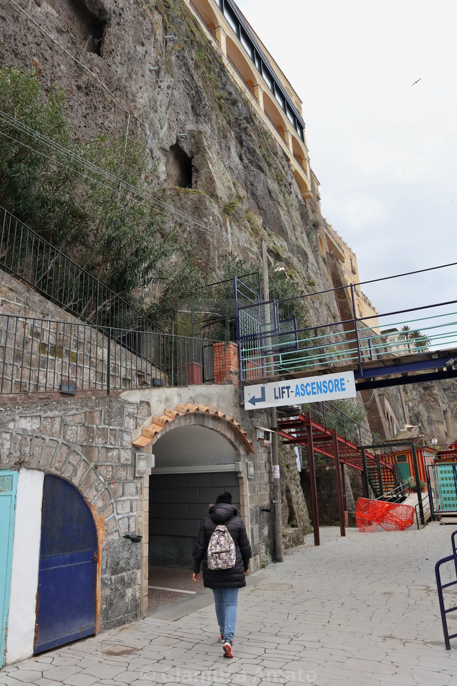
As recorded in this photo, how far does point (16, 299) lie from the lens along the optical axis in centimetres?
725

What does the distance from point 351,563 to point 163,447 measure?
478cm

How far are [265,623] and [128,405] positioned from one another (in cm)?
334

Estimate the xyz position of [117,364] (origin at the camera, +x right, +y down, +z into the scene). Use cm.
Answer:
(-221, 42, 886)

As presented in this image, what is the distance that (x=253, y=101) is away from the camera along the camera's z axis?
3173cm

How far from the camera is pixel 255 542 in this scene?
8828 mm

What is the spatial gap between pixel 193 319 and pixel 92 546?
275 inches

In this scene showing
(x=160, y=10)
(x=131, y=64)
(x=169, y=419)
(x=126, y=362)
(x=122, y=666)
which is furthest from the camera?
(x=160, y=10)

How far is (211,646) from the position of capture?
4.89 metres

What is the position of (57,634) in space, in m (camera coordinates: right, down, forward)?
(-1.90, 3.24, 4.94)

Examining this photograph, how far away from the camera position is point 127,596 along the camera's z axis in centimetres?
584

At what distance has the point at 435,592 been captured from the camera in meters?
6.84

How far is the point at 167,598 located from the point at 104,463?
3.10 m

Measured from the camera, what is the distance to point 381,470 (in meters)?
21.0

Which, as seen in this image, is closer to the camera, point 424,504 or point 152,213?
point 152,213

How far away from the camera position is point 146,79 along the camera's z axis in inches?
665

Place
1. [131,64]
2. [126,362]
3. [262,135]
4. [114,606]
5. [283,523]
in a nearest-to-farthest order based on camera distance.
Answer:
[114,606]
[126,362]
[283,523]
[131,64]
[262,135]

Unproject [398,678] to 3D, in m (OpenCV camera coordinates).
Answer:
(1.47, 2.88, 3.83)

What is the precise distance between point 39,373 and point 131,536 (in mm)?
2853

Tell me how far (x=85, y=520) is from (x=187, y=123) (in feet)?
61.5

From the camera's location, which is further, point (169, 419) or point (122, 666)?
point (169, 419)

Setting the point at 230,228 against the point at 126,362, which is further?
the point at 230,228

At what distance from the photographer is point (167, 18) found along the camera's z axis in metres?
20.2
